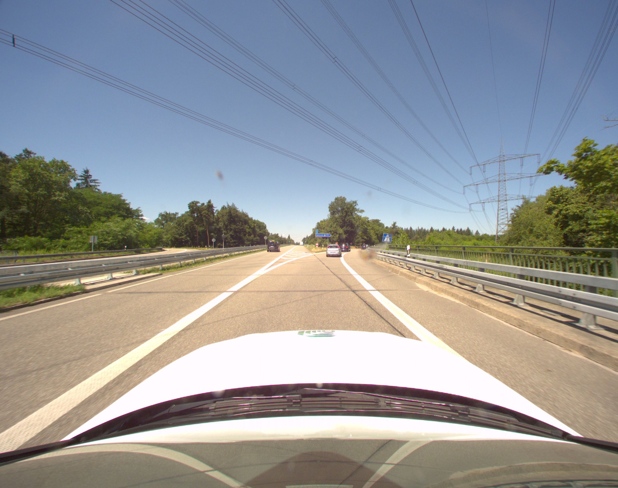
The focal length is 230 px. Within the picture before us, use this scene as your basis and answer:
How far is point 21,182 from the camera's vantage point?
32.7 metres

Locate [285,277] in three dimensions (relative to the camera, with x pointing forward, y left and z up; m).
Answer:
(10.48, 1.28, -1.57)

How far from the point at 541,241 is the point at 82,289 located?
3295cm

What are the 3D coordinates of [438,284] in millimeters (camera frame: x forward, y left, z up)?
(7552, -4078, -1353)

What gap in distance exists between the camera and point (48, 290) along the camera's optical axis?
21.4ft

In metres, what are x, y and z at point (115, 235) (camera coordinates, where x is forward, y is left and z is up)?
(38.21, 32.65, 1.25)

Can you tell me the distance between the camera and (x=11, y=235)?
34.2 meters

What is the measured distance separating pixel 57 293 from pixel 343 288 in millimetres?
8261

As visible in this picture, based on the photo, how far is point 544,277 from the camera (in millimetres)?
4407

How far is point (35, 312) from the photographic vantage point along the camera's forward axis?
5.22 m

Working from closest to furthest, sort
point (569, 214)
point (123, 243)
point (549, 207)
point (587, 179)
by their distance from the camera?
1. point (587, 179)
2. point (569, 214)
3. point (549, 207)
4. point (123, 243)

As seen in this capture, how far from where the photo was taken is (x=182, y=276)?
421 inches

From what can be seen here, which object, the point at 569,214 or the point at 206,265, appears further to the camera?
the point at 569,214

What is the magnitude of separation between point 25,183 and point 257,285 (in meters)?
46.9

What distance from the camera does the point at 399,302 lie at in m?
5.96

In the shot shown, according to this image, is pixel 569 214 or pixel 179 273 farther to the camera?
pixel 569 214

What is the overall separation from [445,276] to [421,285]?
5.39ft

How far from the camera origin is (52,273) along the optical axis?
684 cm

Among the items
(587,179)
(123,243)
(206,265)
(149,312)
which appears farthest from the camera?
(123,243)

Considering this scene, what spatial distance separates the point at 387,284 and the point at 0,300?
10.5 meters

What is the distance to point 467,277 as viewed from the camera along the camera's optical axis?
255 inches

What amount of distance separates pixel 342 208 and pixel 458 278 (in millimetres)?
67712

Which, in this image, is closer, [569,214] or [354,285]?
[354,285]
